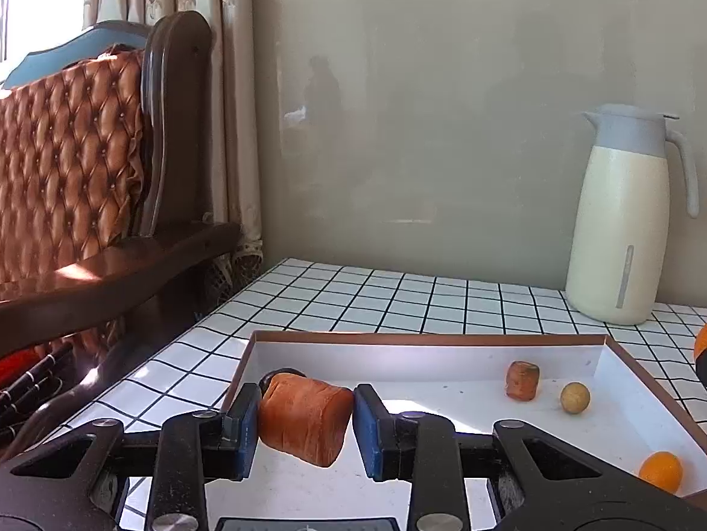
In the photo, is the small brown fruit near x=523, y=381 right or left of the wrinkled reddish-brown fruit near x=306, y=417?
right
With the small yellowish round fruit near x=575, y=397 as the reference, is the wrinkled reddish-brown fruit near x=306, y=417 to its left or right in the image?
left
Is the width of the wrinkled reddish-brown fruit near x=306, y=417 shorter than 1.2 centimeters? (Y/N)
N
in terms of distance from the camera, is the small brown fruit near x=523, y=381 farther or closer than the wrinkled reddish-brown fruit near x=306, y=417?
farther
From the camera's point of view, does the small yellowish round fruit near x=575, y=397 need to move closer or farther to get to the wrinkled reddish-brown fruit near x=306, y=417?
closer
